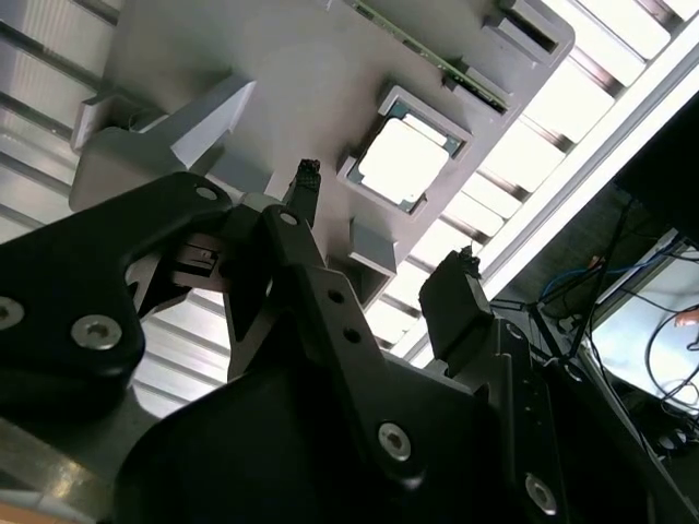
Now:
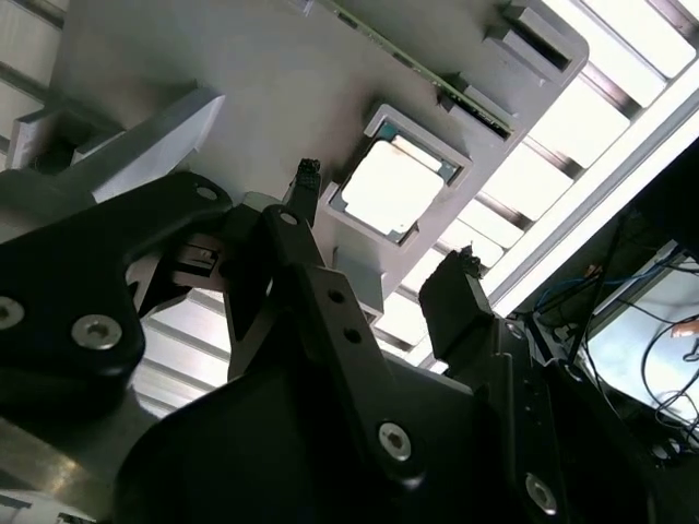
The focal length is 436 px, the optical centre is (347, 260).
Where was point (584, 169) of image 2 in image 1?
[575, 144]
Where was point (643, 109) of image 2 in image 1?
[626, 88]
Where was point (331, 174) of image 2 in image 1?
[348, 150]
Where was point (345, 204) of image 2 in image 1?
[362, 177]
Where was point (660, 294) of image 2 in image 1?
[662, 283]
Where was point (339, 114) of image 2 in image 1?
[355, 96]
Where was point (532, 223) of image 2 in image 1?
[529, 194]
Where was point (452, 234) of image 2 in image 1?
[456, 206]
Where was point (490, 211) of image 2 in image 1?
[491, 183]
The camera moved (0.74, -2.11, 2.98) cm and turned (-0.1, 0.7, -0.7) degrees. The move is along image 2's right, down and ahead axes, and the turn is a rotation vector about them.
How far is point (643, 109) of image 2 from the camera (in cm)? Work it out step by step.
Match in image 1: (626, 88)
Lens distortion: small
With the camera's turn undone = (626, 88) rotated by (0.1, -0.7, 0.7) degrees = (621, 92)
Disparity in x = 621 − 643 = -22 px
Pixels from centre = 621 − 347 = 274 px
Depth = (focal length × move right − pixels from centre × move ahead) ÷ disparity = (436 × 0.74 − 274 × 2.98) ÷ (-22) = (322.64 − 816.52) ÷ (-22) = -493.88 ÷ (-22) = 22.4 cm
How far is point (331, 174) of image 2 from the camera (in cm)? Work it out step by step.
Match in image 1: (348, 150)
Lens distortion: small
With the camera's turn undone = (348, 150) rotated by (0.1, -0.7, 0.7) degrees = (344, 149)
Disparity in y = 149 − 174 = -25 px
Pixels from centre = 149 − 260 = -111 px
Depth = (focal length × move down − pixels from centre × move ahead) ÷ disparity = (436 × (-2.11) − (-111) × 2.98) ÷ (-25) = (-919.96 − (-330.78)) ÷ (-25) = -589.18 ÷ (-25) = 23.6 cm
